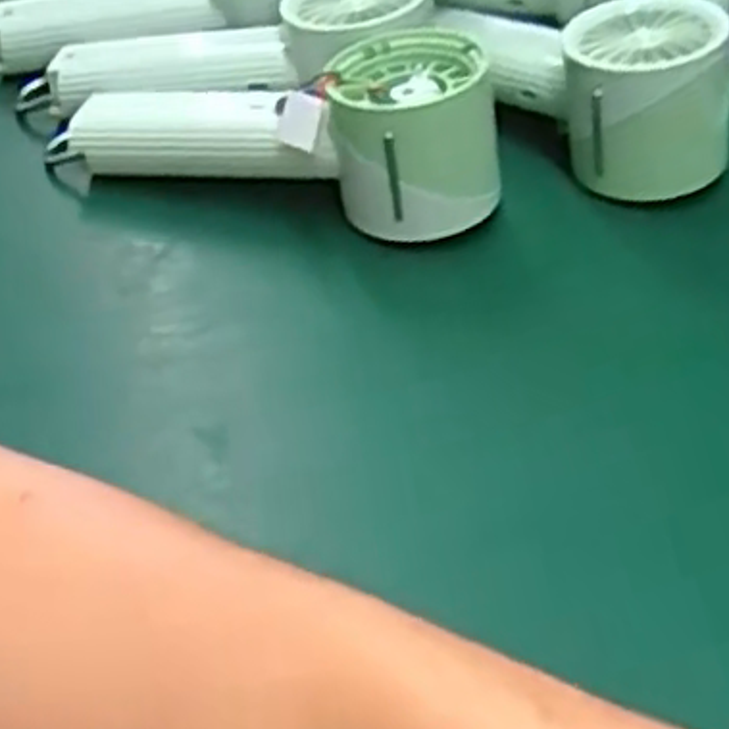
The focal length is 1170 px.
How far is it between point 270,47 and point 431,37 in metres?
0.087

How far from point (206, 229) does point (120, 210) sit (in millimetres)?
46

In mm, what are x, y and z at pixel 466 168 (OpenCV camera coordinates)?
(39, -74, 444)

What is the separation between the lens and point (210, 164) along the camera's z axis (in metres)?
0.476

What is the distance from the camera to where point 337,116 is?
1.438ft

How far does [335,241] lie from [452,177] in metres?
0.055

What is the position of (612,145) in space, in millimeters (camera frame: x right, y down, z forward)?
(97, -86, 462)

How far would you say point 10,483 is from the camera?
0.271 m

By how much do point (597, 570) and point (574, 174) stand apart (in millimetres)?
161

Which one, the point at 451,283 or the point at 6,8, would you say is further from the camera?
the point at 6,8

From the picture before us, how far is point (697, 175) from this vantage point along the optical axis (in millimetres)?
475

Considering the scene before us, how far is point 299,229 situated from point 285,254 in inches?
0.63

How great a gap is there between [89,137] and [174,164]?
40mm

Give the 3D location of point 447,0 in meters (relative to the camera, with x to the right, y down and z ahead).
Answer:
(0.038, -0.167, 0.536)

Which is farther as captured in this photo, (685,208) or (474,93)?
(685,208)

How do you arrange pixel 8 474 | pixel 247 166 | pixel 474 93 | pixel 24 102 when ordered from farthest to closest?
pixel 24 102
pixel 247 166
pixel 474 93
pixel 8 474

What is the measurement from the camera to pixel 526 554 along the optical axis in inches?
17.54

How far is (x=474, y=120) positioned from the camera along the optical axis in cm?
43.2

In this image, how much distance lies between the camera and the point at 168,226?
48.4cm

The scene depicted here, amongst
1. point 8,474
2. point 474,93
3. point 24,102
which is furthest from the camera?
point 24,102

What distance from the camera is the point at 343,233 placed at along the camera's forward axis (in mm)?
470

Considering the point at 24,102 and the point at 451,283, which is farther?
the point at 24,102

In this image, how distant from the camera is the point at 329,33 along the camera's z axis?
0.471m
